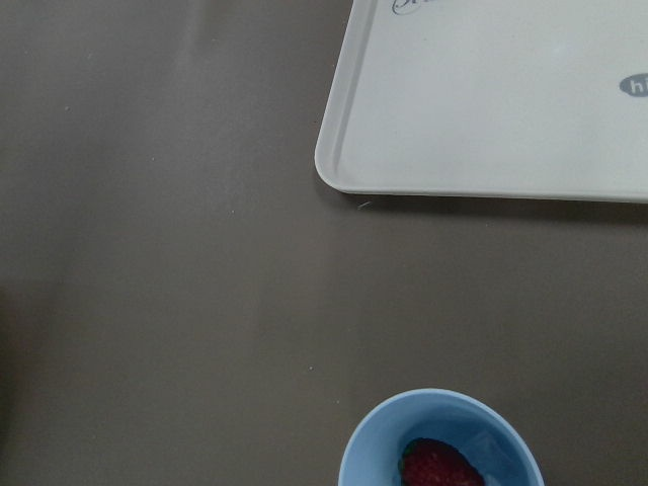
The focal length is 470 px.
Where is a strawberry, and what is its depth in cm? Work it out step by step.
Position in the image: (430, 463)
Endpoints: (399, 462), (468, 462)
Span in the image = 468 - 399 = 69 px
Actual span ~ 3.2 cm
Distance from the camera = focal length * actual span / span in the image = 470 * 3.2 / 69 = 21.8 cm
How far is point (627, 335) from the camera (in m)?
0.235
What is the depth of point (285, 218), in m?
0.348
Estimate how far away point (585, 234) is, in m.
0.259
